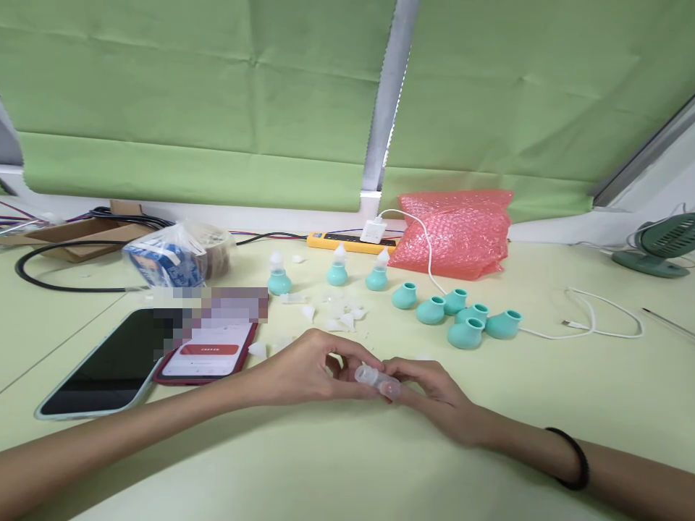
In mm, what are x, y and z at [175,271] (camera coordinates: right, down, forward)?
(-228, 19, 300)

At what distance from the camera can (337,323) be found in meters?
0.316

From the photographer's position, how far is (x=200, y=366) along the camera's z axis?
0.240 meters

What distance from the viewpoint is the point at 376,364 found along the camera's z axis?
7.95 inches

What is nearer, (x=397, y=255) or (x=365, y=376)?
(x=365, y=376)

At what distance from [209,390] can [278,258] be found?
211mm

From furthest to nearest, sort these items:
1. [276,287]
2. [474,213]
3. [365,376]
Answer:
[474,213] → [276,287] → [365,376]

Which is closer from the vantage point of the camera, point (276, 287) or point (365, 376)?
point (365, 376)

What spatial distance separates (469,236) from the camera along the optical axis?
0.438m

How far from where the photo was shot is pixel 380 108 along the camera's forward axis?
482 mm

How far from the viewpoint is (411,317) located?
1.148 feet

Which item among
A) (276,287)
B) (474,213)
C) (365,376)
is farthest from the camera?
(474,213)

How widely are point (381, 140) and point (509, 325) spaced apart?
0.542 m

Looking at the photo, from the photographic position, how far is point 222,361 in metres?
0.248

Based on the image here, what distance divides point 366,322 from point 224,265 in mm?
265

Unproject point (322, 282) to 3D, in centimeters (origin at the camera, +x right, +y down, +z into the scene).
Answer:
(-4.4, 5.1, 40.8)

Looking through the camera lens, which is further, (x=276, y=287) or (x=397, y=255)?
(x=397, y=255)

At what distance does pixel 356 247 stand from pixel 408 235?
0.367 ft

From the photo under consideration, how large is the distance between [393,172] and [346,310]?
1.371ft

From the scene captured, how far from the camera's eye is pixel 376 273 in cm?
38.2

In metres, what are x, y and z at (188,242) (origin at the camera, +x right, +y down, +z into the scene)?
(-0.212, -0.032, 0.304)

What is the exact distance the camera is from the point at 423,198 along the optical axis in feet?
1.691

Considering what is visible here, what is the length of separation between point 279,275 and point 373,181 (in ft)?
1.371
